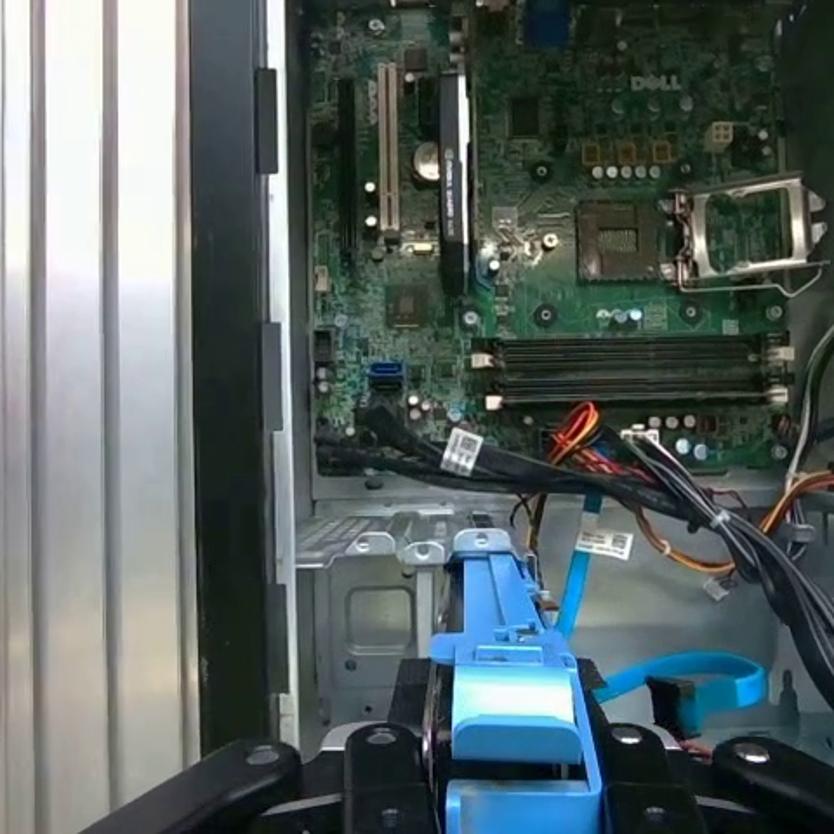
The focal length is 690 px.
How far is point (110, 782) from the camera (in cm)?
37.0
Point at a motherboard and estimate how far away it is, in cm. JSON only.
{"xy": [511, 152], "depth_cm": 35.9}
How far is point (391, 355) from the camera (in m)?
0.354
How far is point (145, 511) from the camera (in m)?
0.371
